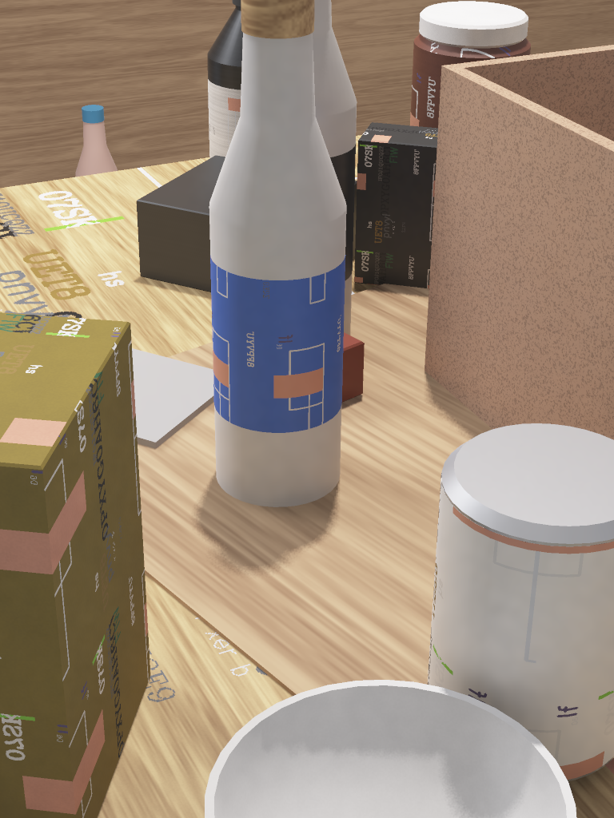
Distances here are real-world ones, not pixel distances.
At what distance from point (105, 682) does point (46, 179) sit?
2851 millimetres

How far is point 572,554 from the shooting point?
444mm

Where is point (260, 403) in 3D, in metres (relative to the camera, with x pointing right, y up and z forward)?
(-0.021, 0.002, 0.627)

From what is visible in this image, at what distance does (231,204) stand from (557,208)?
148 mm

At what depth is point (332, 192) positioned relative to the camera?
0.60 m

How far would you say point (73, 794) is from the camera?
0.45 metres

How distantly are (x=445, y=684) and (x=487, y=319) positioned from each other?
0.25 m

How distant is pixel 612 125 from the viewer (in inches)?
29.31

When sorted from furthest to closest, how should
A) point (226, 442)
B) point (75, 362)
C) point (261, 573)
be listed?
point (226, 442)
point (261, 573)
point (75, 362)

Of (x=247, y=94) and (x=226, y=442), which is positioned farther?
(x=226, y=442)

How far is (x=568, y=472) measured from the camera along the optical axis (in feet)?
1.55

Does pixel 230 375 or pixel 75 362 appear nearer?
pixel 75 362

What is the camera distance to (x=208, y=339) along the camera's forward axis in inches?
31.91

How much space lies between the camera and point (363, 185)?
2.791 ft

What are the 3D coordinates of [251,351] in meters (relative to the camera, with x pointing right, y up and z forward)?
(-0.024, 0.025, 0.615)

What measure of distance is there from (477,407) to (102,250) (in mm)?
316

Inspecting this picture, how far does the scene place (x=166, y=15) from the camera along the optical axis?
10.331ft
